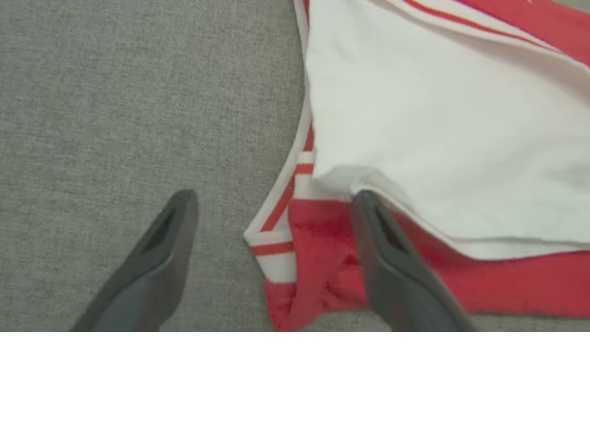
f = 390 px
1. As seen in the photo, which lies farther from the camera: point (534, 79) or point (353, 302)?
point (534, 79)
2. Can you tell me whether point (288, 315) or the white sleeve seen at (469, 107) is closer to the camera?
point (288, 315)
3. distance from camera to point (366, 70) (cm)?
16
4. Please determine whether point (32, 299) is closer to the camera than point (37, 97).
Yes.
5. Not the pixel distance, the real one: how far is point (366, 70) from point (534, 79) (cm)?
7
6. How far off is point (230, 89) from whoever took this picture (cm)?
16
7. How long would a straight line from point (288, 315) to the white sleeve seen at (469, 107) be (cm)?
11
